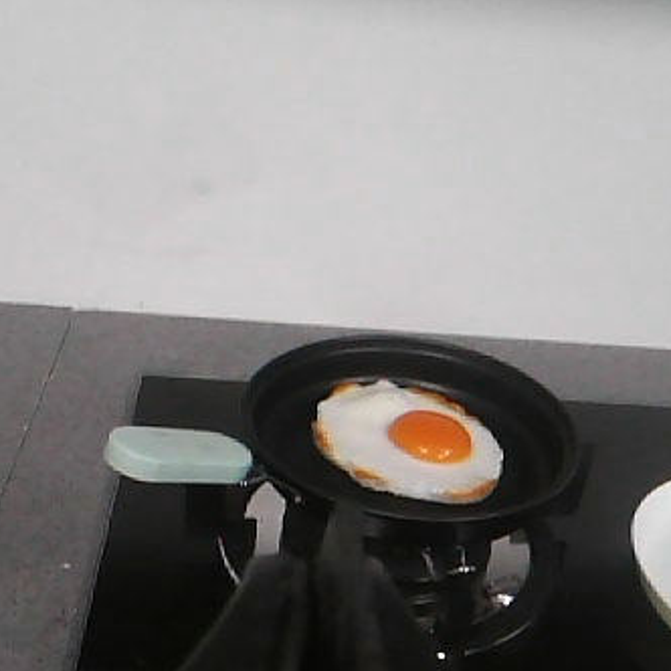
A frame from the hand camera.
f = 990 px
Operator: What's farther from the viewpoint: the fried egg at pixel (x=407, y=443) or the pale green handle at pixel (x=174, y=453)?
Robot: fried egg
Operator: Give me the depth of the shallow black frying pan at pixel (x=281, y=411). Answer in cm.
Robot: 49.6
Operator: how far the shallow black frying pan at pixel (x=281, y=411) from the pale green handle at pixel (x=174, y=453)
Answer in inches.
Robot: 4.5
